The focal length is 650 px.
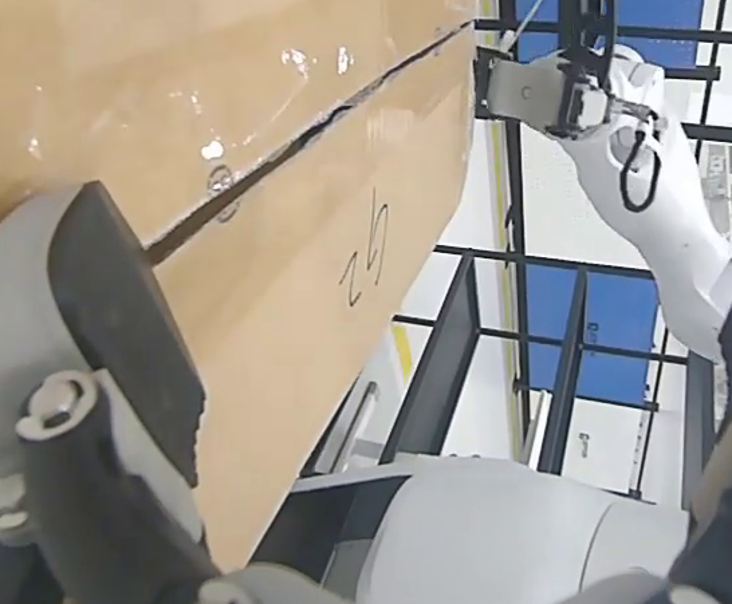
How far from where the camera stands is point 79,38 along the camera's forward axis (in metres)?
0.106

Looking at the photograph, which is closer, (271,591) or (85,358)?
(271,591)

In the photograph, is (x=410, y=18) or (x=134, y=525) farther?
(x=410, y=18)

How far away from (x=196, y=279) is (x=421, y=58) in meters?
0.165

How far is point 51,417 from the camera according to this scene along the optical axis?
0.263ft

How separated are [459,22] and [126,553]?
296mm

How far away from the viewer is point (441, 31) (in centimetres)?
28.5

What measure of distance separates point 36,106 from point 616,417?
4.215m

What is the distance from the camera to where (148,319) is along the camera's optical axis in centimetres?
9.9

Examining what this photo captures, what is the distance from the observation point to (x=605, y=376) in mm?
3847

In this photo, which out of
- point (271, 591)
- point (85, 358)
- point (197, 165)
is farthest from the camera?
point (197, 165)

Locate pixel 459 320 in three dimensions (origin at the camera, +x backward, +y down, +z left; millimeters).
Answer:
(-1737, 51, -250)

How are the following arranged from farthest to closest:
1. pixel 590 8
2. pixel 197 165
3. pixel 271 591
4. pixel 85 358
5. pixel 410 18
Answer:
pixel 590 8, pixel 410 18, pixel 197 165, pixel 85 358, pixel 271 591

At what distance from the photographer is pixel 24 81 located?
98mm

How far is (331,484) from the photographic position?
2.386ft

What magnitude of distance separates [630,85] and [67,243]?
1.571ft

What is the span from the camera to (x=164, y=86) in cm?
12.7

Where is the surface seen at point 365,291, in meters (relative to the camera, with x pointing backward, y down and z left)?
(-0.255, -0.004, 0.000)

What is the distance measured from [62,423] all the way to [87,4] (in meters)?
0.069

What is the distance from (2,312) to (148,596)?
0.130 ft

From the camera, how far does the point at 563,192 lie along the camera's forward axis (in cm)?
319.4

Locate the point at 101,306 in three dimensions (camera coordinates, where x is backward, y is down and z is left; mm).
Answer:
(-91, 0, 35)
